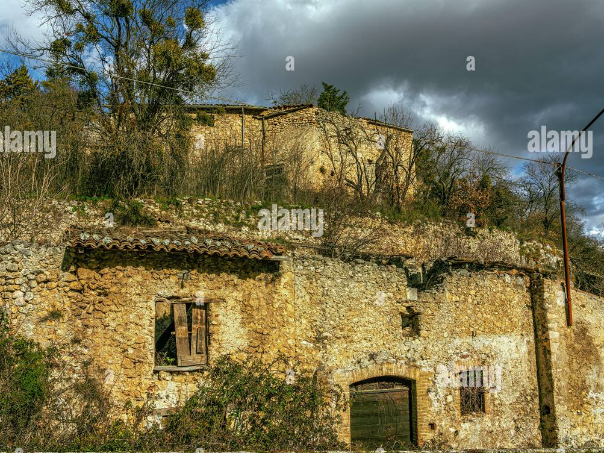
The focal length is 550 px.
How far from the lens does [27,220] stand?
12624mm

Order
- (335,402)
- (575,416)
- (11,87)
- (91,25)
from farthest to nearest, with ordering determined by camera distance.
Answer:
(11,87) → (91,25) → (575,416) → (335,402)

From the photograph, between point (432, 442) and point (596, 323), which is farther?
point (596, 323)

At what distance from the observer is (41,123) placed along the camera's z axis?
17.3 m

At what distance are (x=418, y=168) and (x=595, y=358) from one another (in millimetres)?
11026

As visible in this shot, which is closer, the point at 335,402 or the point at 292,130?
the point at 335,402

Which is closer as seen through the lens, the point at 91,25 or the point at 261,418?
the point at 261,418

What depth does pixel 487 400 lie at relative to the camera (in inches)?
517

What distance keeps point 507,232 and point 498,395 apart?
1020cm

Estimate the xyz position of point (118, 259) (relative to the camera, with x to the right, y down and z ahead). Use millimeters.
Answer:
(-3399, 619, 10096)

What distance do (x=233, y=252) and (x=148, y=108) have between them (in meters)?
8.71

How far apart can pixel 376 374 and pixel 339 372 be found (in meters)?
0.91

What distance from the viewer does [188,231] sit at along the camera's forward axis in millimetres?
14193

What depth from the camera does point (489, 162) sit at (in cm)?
2453

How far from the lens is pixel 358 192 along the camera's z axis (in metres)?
20.8

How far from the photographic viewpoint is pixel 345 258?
15340mm

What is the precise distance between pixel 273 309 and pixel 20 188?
7.46 metres

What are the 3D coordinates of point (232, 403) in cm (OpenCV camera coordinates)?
(-132, 333, 1022)

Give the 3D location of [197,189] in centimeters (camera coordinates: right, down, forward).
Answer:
(-331, -117, 1737)

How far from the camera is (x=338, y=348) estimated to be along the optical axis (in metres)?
11.6

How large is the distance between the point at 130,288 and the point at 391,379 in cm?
602

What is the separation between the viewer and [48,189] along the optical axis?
14613 mm

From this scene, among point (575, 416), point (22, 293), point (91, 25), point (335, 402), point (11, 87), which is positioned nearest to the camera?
point (22, 293)
